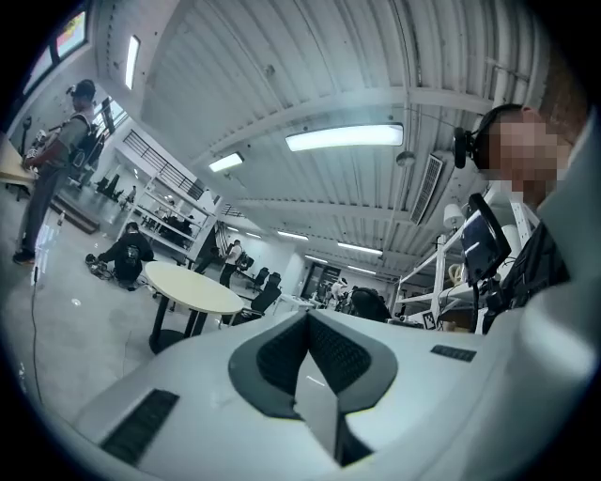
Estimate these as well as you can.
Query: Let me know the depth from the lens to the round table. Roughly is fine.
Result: 3 feet
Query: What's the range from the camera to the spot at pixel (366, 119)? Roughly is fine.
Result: 4 feet
